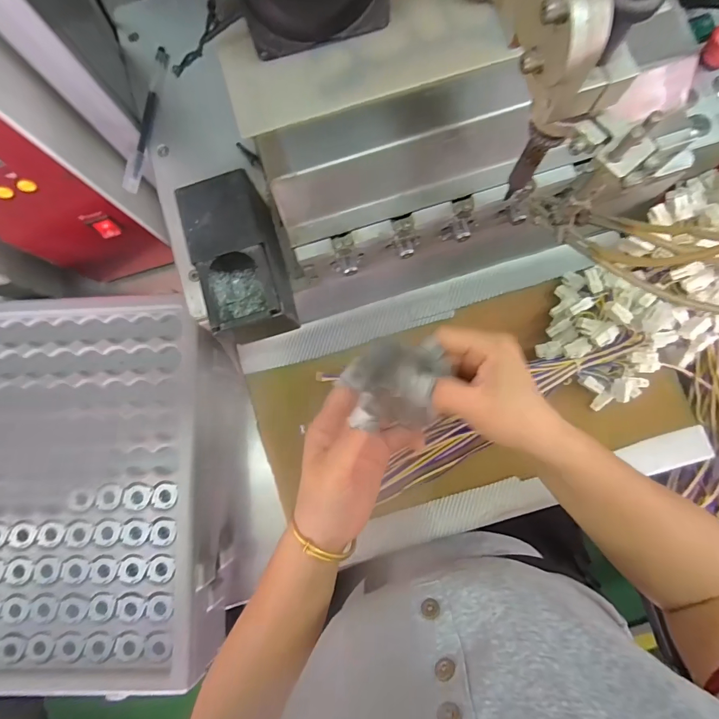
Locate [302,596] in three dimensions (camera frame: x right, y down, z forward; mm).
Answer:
(-42, 176, 288)

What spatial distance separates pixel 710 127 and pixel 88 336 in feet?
2.16

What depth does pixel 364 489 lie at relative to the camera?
0.915ft

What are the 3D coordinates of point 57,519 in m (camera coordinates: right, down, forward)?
(-0.321, 0.169, 0.412)

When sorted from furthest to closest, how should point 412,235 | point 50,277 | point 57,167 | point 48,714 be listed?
1. point 48,714
2. point 50,277
3. point 57,167
4. point 412,235

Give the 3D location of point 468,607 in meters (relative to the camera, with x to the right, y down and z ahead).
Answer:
(0.068, 0.153, 0.241)

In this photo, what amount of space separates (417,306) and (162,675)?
45.7 centimetres

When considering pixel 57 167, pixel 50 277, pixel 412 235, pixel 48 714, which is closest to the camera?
pixel 412 235

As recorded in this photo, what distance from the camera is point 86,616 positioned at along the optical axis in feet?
1.29

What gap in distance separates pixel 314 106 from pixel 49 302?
18.47 inches

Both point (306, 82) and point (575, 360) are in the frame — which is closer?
point (306, 82)

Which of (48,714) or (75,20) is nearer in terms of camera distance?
(75,20)

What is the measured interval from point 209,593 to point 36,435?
258 mm

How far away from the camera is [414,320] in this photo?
449mm

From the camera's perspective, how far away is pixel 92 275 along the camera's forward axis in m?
0.51

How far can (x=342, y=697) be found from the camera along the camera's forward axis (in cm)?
21.9

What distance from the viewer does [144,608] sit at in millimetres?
395

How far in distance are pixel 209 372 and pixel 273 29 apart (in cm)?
31.7

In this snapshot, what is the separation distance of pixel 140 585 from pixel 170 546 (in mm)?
48

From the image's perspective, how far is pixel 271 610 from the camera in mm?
287

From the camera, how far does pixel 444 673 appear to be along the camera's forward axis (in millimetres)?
217

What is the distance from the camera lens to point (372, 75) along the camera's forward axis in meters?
0.26

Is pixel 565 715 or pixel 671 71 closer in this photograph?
pixel 565 715
